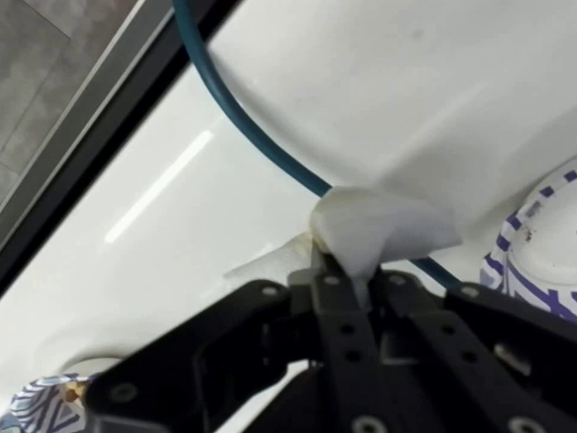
How far does the camera sit from the point at (522, 30)? Answer in a sentence. In camera coordinates, the point at (522, 30) has a depth of 0.211 m.
depth of the napkin at pixel (379, 225)
Answer in a sentence. Judging by eye, the napkin at pixel (379, 225) is 0.154 m from the camera.
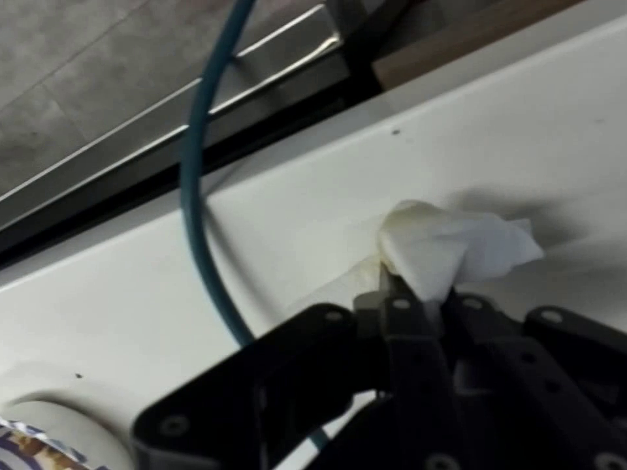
How far does the camera sit from the point at (558, 417)? Answer in a sentence. In camera coordinates, the point at (558, 417) has a depth of 0.078 m.
depth of the napkin at pixel (460, 248)
Answer in a sentence. Judging by eye, the napkin at pixel (460, 248) is 0.160 m from the camera.
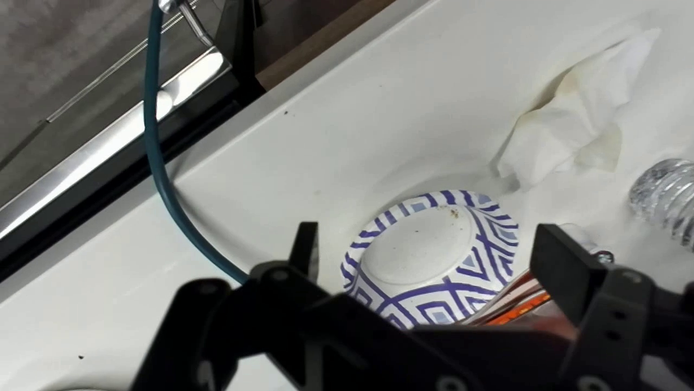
How far does the camera sit from the point at (373, 122)? Answer in a sentence. In camera coordinates, the point at (373, 122) has a depth of 0.276 m.
depth of the point at (551, 36)
Answer in a sentence. Judging by eye, the point at (551, 36) is 0.269 m from the camera.
